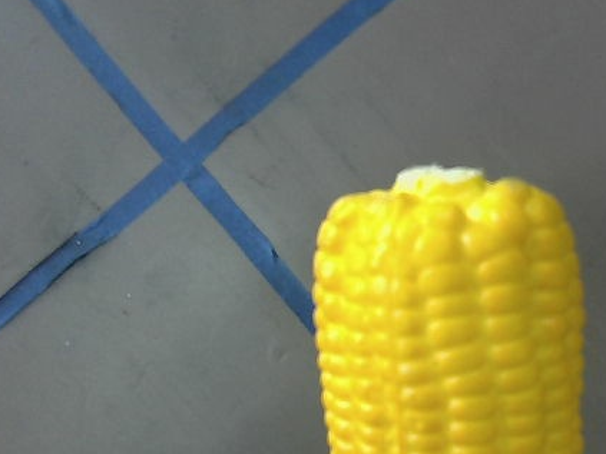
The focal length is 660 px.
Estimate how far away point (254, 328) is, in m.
0.263
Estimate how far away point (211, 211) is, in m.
0.258
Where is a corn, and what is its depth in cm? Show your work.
Pixel: (446, 420)
Endpoints: (324, 408), (580, 408)
Apparent size = 580 − 324 = 256 px
Actual size ≈ 4.7 cm
Depth = focal length × actual size / apparent size = 660 × 4.7 / 256 = 12.1 cm
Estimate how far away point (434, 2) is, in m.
0.246
